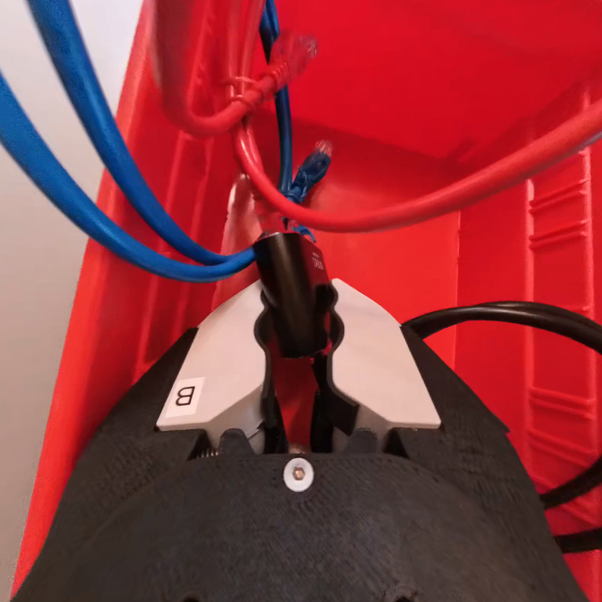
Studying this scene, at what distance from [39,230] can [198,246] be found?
0.139m

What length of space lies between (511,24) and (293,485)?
0.216 m

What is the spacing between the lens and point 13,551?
134 mm

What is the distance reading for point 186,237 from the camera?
84mm

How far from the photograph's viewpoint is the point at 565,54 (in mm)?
132

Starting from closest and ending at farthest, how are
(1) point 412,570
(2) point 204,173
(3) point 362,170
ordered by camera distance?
1. (1) point 412,570
2. (2) point 204,173
3. (3) point 362,170

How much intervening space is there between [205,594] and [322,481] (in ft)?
0.075

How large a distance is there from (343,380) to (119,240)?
0.225ft

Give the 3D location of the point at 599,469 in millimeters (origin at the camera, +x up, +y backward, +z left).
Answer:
(-75, -112, -133)

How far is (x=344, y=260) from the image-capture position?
18.7 centimetres

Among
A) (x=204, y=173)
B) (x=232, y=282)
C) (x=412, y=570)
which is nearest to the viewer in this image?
(x=412, y=570)

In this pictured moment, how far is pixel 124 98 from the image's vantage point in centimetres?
7.2

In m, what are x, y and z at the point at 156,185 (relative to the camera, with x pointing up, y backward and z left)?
(0.040, -0.087, 0.049)

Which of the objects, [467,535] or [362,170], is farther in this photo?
[362,170]

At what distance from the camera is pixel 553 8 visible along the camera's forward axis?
11.7 cm

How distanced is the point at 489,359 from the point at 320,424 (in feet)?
0.410

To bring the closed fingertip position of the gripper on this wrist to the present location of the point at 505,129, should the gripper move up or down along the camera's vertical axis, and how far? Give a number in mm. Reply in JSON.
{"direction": "up", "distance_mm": 110}

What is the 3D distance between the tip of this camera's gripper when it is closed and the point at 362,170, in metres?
0.117

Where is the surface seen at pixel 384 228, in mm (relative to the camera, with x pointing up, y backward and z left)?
(21, -72, -24)

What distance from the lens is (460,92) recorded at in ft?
0.515

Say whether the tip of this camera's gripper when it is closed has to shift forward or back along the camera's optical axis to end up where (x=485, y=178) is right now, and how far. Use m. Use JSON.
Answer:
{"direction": "back", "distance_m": 0.090}

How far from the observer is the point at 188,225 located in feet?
0.374

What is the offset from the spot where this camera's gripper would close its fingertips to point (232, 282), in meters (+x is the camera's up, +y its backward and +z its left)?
(0.002, -0.025, 0.045)

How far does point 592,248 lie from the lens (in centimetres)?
12.9

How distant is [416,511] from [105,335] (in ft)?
0.271

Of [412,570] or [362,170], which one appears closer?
[412,570]

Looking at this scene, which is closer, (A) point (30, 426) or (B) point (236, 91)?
(B) point (236, 91)
